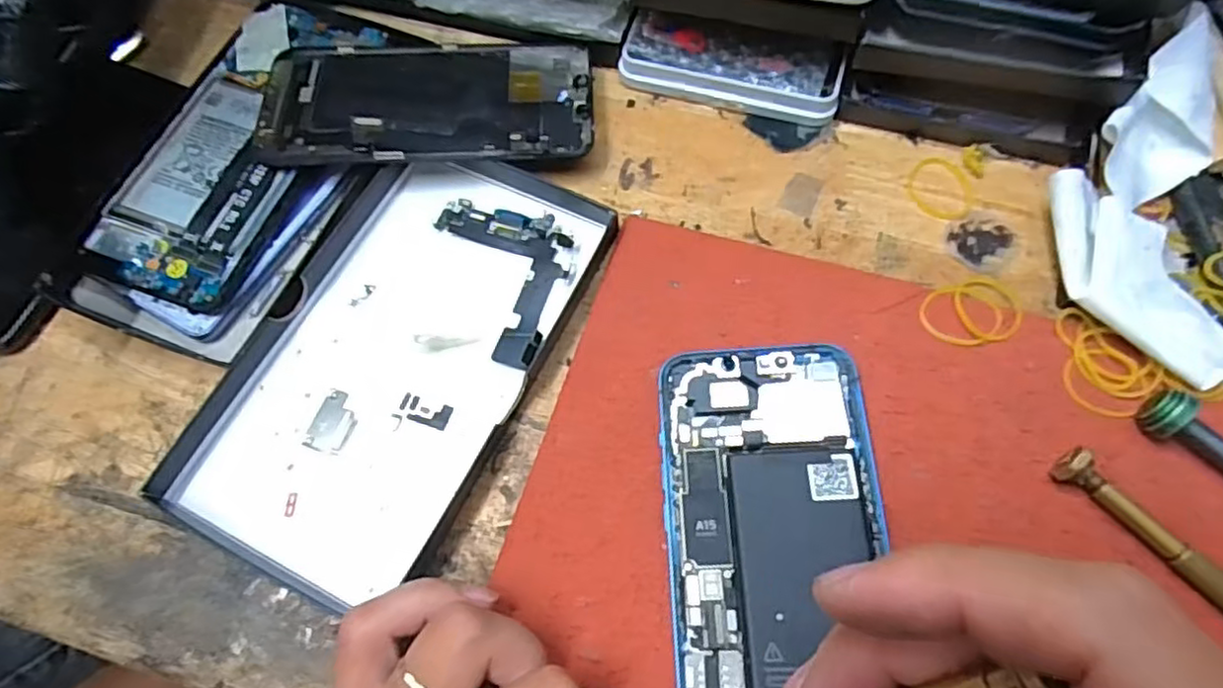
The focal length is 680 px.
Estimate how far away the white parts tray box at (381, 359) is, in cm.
26.6
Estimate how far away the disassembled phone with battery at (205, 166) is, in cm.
29.3
